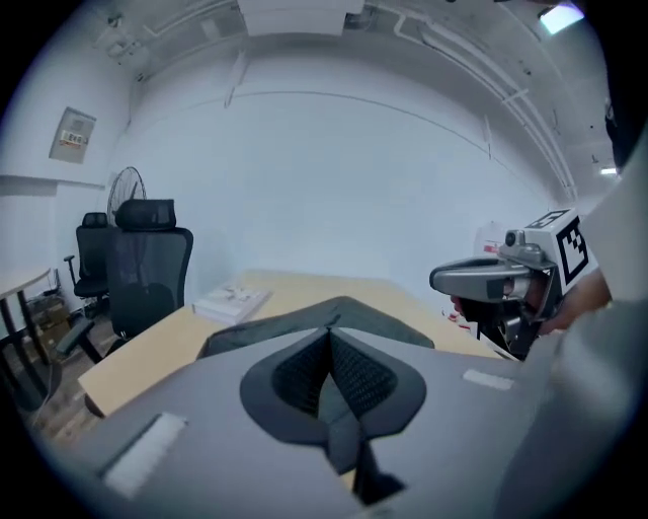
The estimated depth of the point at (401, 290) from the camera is 82.3 cm.
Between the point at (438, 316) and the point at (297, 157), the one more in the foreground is the point at (438, 316).
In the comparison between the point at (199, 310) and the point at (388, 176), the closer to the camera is the point at (199, 310).
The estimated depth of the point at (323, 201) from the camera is 95.0 cm.
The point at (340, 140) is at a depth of 88.8 cm.
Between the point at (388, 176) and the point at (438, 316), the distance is 88.7 cm.
